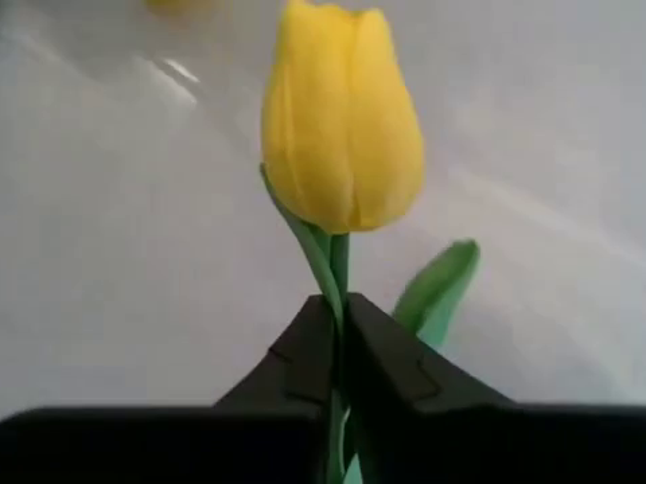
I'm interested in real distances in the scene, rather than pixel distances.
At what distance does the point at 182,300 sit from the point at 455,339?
0.440ft

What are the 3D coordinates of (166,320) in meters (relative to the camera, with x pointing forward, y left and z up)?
(0.225, 0.082, -0.041)

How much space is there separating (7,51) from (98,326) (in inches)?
9.10

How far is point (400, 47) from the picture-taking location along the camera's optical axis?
0.693 ft

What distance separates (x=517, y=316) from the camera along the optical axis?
17.6 cm

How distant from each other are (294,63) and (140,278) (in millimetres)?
183

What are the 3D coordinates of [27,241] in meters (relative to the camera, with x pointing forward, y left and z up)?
(0.268, 0.190, 0.000)

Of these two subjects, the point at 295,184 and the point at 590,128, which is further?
the point at 590,128

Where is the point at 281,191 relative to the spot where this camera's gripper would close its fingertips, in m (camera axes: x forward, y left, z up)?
(-0.016, 0.012, 0.029)

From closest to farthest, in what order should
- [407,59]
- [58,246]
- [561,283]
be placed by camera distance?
[561,283] → [407,59] → [58,246]

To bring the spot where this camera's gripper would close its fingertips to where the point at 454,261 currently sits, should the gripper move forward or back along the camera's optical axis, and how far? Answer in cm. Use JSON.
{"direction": "forward", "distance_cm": 7.7}

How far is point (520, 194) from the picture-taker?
0.184 meters

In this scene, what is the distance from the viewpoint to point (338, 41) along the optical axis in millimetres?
89

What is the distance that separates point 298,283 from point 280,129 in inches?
4.88

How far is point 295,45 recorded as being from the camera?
89 mm

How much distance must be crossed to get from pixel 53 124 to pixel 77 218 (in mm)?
74

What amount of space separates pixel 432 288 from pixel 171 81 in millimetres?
190

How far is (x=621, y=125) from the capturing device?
17.7cm

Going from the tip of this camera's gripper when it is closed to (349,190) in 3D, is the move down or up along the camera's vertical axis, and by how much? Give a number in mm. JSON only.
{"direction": "up", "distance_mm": 28}

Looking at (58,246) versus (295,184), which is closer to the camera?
(295,184)

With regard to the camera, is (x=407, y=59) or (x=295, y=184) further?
(x=407, y=59)

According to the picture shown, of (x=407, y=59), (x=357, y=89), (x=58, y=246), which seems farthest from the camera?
(x=58, y=246)

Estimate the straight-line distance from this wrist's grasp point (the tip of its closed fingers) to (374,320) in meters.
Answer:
0.024

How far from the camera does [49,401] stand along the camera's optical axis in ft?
0.788

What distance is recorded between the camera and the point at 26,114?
29.0 cm

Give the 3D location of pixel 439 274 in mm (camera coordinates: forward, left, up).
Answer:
(188, -49, -14)

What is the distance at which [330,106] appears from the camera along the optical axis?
0.087 m
